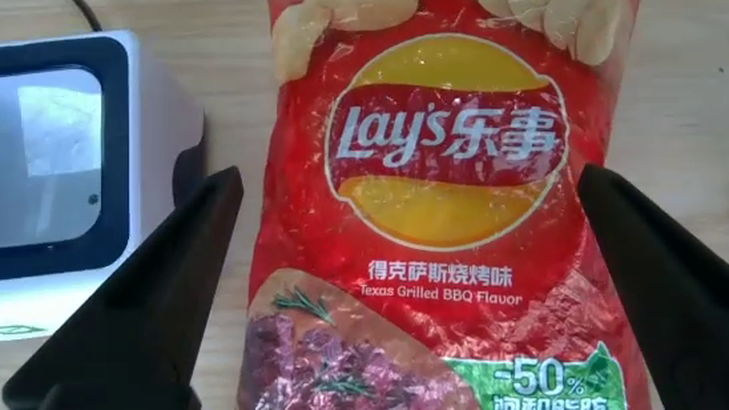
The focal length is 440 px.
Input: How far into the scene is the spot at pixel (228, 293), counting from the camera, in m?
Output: 0.205 m.
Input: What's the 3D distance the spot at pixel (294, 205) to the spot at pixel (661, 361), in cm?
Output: 11.5 cm.
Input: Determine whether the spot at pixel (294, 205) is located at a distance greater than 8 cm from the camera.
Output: Yes.
